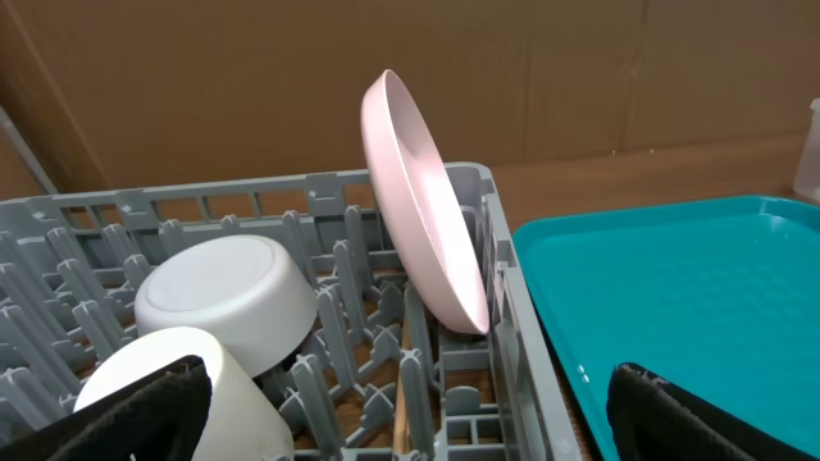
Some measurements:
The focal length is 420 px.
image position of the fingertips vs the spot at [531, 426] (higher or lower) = higher
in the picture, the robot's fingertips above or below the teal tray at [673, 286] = below
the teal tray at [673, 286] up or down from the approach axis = down
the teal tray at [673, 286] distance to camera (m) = 0.351
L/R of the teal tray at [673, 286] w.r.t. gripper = right
